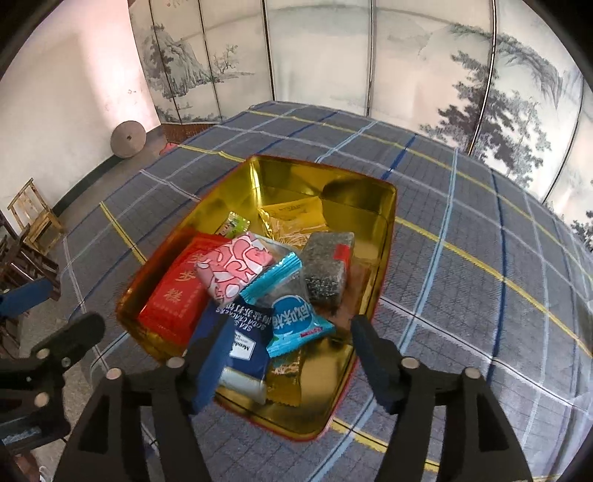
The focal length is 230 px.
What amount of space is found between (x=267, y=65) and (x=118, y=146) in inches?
85.69

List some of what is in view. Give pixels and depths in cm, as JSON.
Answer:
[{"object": "gold tin", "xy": [297, 178], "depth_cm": 25.9}, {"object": "light-blue packet", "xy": [297, 319], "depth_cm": 12.5}, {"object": "navy cracker pack", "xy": [241, 334], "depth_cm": 13.6}, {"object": "grey block", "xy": [328, 267], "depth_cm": 14.7}]

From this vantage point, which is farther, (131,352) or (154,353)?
(131,352)

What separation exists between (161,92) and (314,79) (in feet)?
4.649

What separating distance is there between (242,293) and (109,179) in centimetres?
270.2

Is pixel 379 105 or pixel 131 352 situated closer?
pixel 131 352

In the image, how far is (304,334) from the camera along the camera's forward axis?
12.9 cm

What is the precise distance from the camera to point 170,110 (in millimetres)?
1446

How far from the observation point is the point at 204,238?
200 mm

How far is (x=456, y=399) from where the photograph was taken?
52 mm

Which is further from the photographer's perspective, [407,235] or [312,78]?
[312,78]

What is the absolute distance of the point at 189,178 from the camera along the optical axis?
32.8 cm

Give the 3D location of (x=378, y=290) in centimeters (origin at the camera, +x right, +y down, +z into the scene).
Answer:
(5.6, 2.3, 14.1)

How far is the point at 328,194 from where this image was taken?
25.7cm

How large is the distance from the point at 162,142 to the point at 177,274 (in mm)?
2762

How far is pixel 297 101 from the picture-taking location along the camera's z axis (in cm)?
95.5

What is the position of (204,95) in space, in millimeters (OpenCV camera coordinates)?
(-605, -1106, 1192)

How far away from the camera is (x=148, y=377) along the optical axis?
6.3 cm
